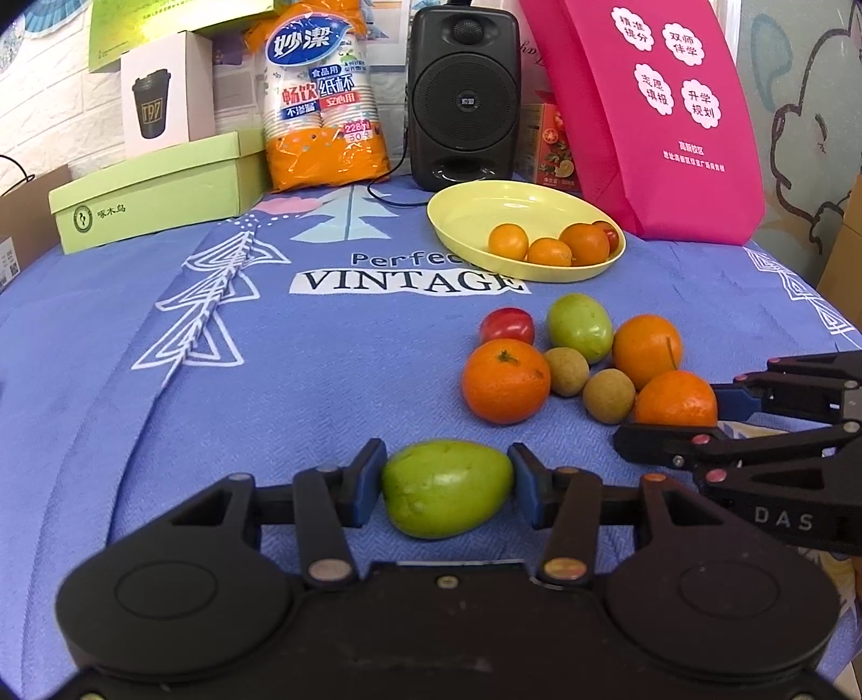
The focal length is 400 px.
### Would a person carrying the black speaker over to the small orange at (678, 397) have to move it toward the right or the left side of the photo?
right

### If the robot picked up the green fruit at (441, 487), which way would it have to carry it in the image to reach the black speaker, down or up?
up

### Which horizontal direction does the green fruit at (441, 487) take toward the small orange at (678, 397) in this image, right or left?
right

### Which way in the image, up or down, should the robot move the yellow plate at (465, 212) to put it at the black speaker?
up

